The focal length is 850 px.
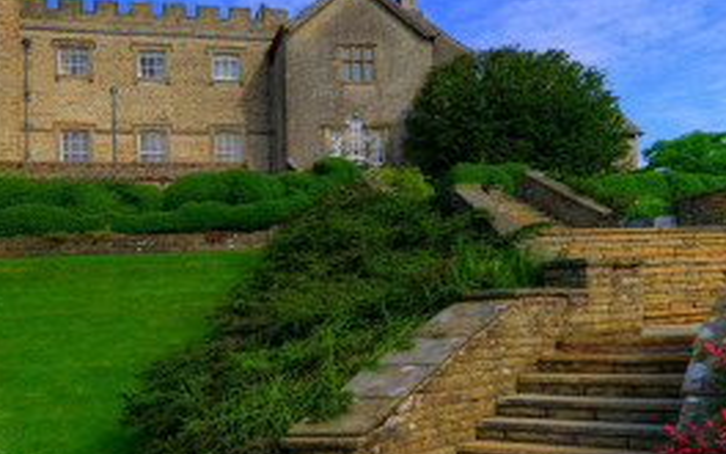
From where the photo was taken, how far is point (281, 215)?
18.7 m

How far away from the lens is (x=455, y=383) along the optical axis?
7155 millimetres

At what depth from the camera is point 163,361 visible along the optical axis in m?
8.66

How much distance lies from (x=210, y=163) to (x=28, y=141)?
6770 mm

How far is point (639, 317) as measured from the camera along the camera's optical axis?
8.92 metres

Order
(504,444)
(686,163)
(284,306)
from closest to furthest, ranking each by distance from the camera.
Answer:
(504,444)
(284,306)
(686,163)

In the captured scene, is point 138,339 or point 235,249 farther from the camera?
point 235,249

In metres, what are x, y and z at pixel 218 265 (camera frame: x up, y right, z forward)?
(-0.61, -2.43, 15.41)

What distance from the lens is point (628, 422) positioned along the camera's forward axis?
22.7 feet

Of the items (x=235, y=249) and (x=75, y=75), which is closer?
(x=235, y=249)

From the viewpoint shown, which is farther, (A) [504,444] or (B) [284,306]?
(B) [284,306]

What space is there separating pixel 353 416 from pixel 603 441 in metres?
2.04

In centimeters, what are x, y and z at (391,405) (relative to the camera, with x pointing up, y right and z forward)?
(-129, 25, 645)

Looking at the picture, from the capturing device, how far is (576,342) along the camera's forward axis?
8.47 meters

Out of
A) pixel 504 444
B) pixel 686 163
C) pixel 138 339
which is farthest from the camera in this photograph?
pixel 686 163

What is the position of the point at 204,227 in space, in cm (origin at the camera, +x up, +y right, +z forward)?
(7, -324, 1866)

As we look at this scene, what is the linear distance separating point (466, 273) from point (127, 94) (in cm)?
2898

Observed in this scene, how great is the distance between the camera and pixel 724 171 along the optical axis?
80.2ft

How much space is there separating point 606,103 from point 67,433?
2409cm

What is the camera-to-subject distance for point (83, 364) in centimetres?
1057

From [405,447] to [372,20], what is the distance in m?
28.6

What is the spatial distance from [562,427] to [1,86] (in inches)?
1217

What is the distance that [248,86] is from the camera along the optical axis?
36294mm
